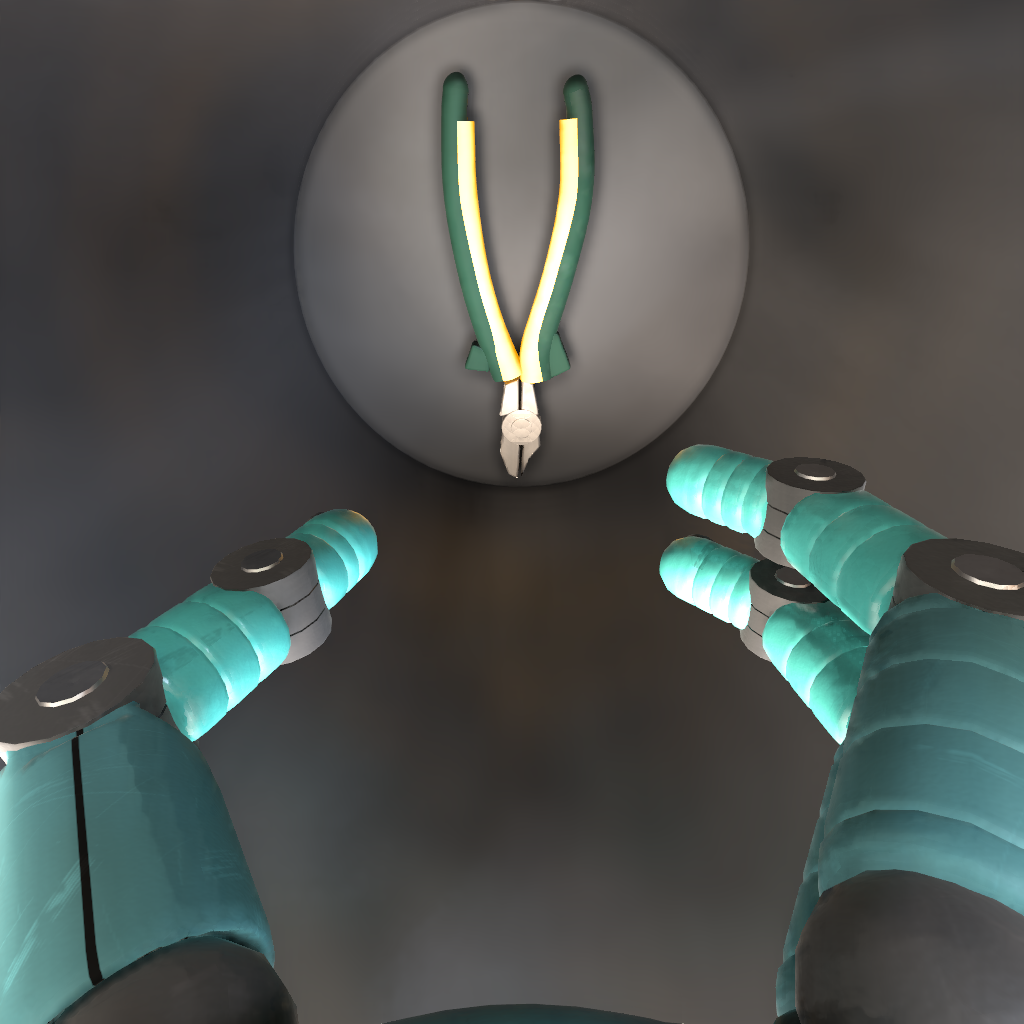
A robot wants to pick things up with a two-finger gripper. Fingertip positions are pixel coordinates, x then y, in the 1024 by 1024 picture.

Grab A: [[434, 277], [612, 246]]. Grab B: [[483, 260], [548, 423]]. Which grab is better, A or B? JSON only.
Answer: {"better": "A", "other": "too_narrow"}

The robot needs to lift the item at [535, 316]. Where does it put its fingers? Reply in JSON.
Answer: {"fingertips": [[439, 310], [588, 317]]}

